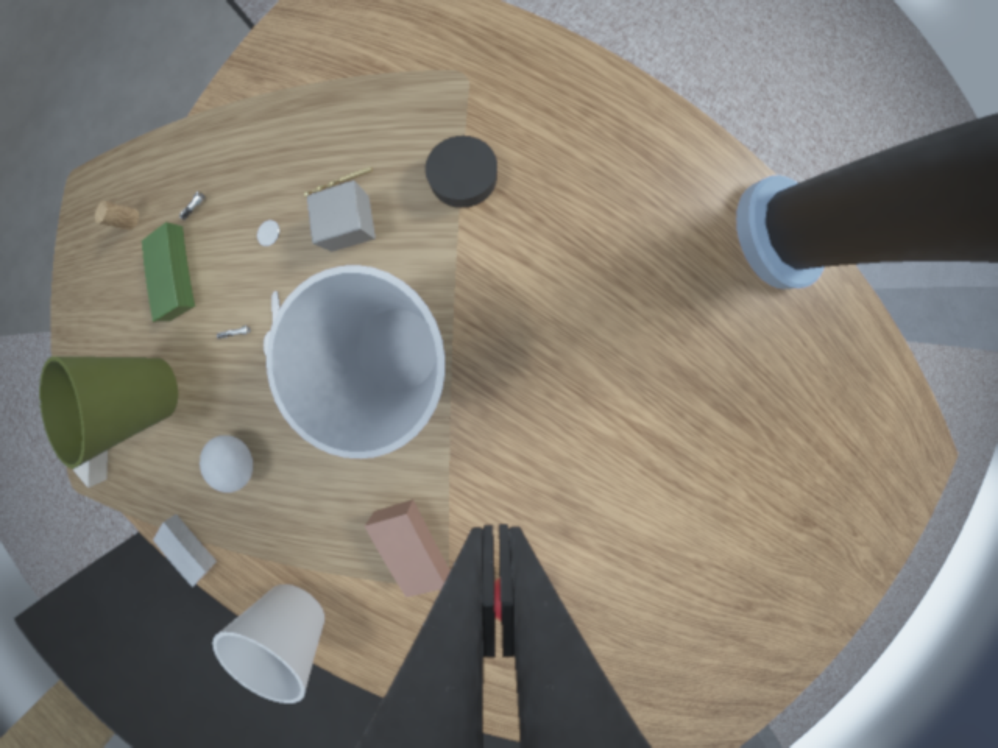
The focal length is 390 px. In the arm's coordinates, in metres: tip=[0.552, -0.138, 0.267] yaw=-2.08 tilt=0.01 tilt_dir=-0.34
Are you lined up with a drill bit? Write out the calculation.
Drill bit: pixel (340, 179)
Spot straight below the gripper: (493, 407)
Error right in the image ≈ -0.102 m
Error up in the image ≈ 0.158 m
Image right, in the arm's axes = (cos(yaw), sin(yaw)) = (cos(-2.08), sin(-2.08)) = (-0.487, -0.873)
Image up, in the arm's axes = (-sin(yaw), cos(yaw)) = (0.873, -0.487)
Move = error right × image right + error up × image up = -0.102 × (-0.487, -0.873) + 0.158 × (0.873, -0.487) = (0.188, 0.012) m
Target = tip + move = (0.552, -0.138) + (0.188, 0.012) = (0.740, -0.126) m
Distance to move = √(0.188² + 0.012²) = 0.188 m
Lined up (within 0.02 m)? 0.188 ≥ 0.02, so no
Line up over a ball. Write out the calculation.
Ball: pixel (226, 463)
Spot straight below the gripper: (493, 407)
Error right in the image ≈ -0.187 m
Error up in the image ≈ -0.032 m
Image right, in the arm's axes = (cos(yaw), sin(yaw)) = (cos(-2.08), sin(-2.08)) = (-0.487, -0.873)
Image up, in the arm's axes = (-sin(yaw), cos(yaw)) = (0.873, -0.487)
Move = error right × image right + error up × image up = -0.187 × (-0.487, -0.873) + (-0.032) × (0.873, -0.487) = (0.063, 0.179) m
Target = tip + move = (0.552, -0.138) + (0.063, 0.179) = (0.615, 0.041) m
Distance to move = √(0.063² + 0.179²) = 0.190 m
Lined up before moving (within 0.02 m)? 0.190 ≥ 0.02, so no
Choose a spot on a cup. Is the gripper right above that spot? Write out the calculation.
Cup: pixel (356, 362)
Spot straight below the gripper: (493, 407)
Error right in the image ≈ -0.088 m
Error up in the image ≈ 0.032 m
Image right, in the arm's axes = (cos(yaw), sin(yaw)) = (cos(-2.08), sin(-2.08)) = (-0.487, -0.873)
Image up, in the arm's axes = (-sin(yaw), cos(yaw)) = (0.873, -0.487)
Move = error right × image right + error up × image up = -0.088 × (-0.487, -0.873) + 0.032 × (0.873, -0.487) = (0.071, 0.061) m
Target = tip + move = (0.552, -0.138) + (0.071, 0.061) = (0.623, -0.077) m
Distance to move = √(0.071² + 0.061²) = 0.094 m
Lined up (within 0.02 m)? 0.094 ≥ 0.02, so no
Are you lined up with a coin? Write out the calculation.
Coin: pixel (268, 232)
Spot straight below the gripper: (493, 407)
Error right in the image ≈ -0.159 m
Error up in the image ≈ 0.127 m
Image right, in the arm's axes = (cos(yaw), sin(yaw)) = (cos(-2.08), sin(-2.08)) = (-0.487, -0.873)
Image up, in the arm's axes = (-sin(yaw), cos(yaw)) = (0.873, -0.487)
Move = error right × image right + error up × image up = -0.159 × (-0.487, -0.873) + 0.127 × (0.873, -0.487) = (0.188, 0.077) m
Target = tip + move = (0.552, -0.138) + (0.188, 0.077) = (0.740, -0.061) m
Distance to move = √(0.188² + 0.077²) = 0.203 m
Lined up (within 0.02 m)? 0.203 ≥ 0.02, so no
